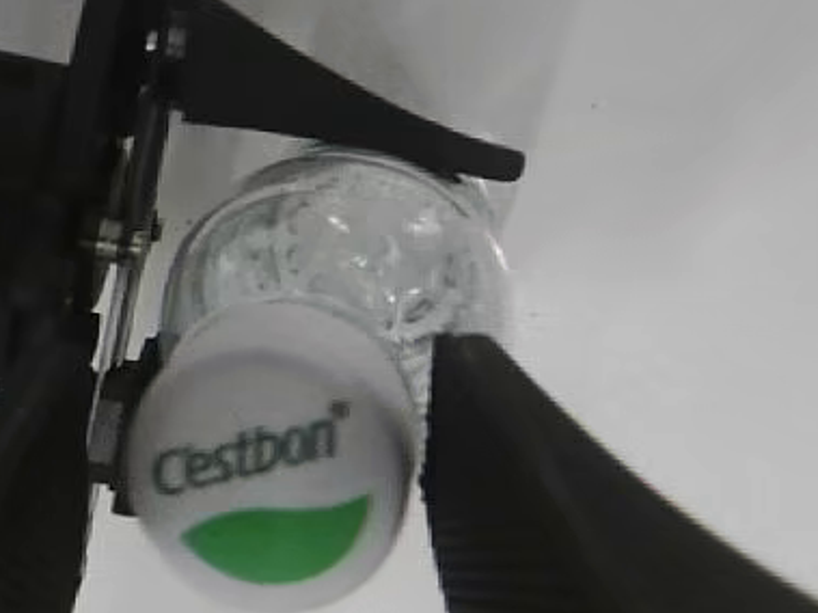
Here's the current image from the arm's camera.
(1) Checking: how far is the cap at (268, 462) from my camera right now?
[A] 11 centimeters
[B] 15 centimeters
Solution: A
